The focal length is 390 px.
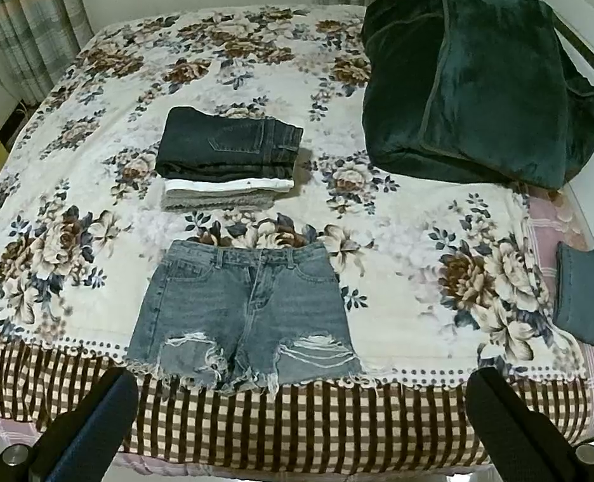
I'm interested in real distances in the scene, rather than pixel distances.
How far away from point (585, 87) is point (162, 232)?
4.100 ft

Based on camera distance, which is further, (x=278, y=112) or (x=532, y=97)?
(x=278, y=112)

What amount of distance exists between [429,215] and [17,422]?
3.606ft

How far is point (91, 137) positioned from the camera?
3.619 feet

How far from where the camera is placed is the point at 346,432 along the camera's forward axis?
64.5cm

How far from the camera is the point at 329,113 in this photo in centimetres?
112.4

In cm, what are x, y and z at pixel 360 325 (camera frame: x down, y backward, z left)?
(16.9, -76.1, -12.8)

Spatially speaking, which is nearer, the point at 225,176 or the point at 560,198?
the point at 225,176

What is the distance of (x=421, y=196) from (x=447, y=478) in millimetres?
853

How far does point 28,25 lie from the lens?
1604mm

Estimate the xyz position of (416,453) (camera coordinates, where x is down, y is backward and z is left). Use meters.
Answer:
(0.395, -0.627, -0.224)

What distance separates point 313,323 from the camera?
763 mm

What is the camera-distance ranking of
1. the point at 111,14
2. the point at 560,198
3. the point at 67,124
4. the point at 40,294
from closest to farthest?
the point at 40,294, the point at 560,198, the point at 67,124, the point at 111,14

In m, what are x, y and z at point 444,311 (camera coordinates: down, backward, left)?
(0.147, -0.777, -0.313)

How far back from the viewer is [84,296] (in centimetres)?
79.6

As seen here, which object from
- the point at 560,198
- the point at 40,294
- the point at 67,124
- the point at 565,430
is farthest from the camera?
the point at 67,124

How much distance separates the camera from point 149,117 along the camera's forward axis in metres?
1.14

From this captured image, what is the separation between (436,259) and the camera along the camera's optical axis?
2.785ft

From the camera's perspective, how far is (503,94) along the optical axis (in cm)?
83.5

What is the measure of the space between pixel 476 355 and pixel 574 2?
1211 mm

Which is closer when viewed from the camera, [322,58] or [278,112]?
[278,112]

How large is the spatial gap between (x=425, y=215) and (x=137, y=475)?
1.15 metres

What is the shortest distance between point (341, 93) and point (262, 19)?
2.091 feet
